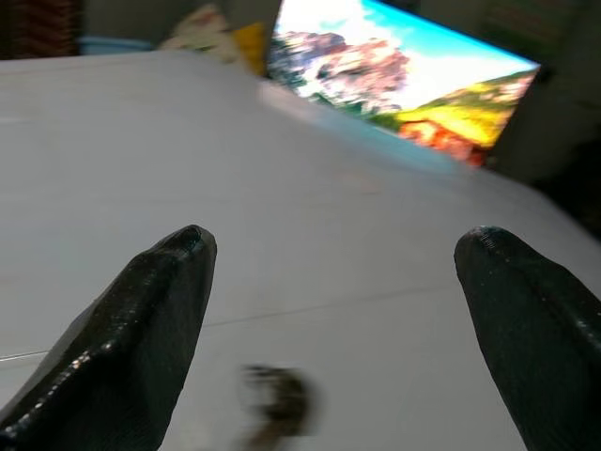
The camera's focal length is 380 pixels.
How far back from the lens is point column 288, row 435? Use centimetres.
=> 14.7 cm, roughly.
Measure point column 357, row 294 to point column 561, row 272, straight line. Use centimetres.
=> approx 17.2 cm
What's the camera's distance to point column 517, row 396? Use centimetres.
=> Roughly 7.4 cm.
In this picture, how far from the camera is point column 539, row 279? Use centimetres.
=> Depth: 7.2 cm.
